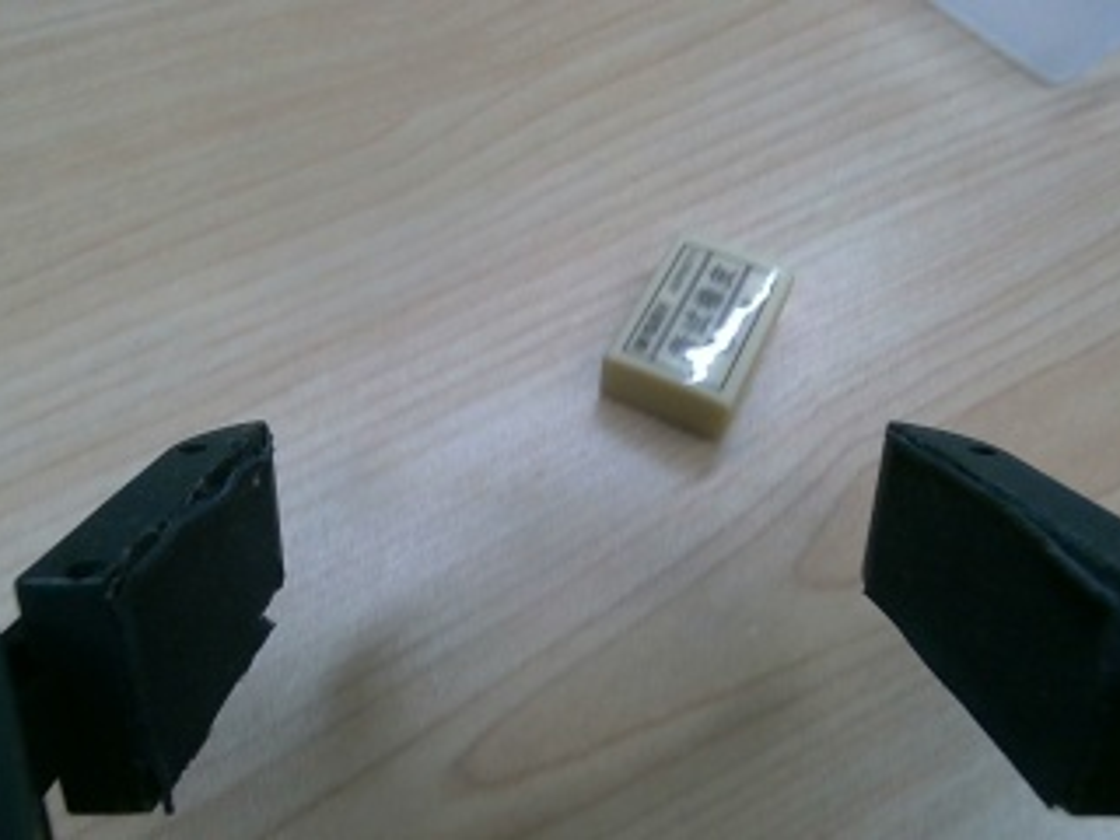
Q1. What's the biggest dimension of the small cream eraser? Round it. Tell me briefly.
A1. 3 cm or so.

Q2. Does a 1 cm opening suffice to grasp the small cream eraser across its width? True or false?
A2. false

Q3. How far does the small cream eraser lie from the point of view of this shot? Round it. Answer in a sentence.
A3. The camera is 13 cm from the small cream eraser.

